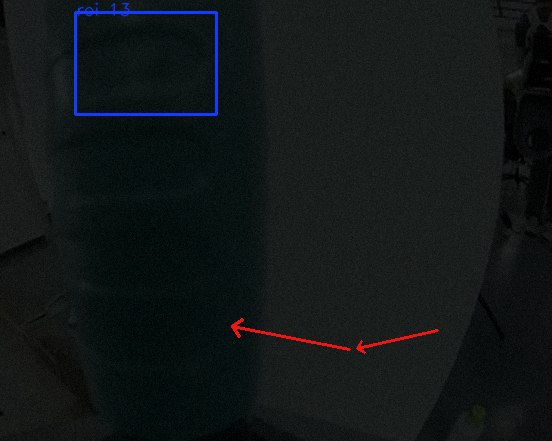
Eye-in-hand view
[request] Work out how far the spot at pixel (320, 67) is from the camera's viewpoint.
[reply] 12.5 centimeters
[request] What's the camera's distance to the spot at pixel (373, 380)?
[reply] 16.4 centimeters
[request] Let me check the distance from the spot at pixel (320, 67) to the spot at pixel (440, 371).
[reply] 18.4 centimeters
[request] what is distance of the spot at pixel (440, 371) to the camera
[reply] 14.6 centimeters
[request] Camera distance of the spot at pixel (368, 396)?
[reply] 16.9 centimeters
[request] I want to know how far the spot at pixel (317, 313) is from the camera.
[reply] 16.7 centimeters
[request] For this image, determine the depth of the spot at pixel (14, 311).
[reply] 103.8 centimeters
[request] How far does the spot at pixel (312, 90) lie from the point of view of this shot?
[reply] 13.0 centimeters
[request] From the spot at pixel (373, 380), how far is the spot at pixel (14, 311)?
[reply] 189.1 centimeters
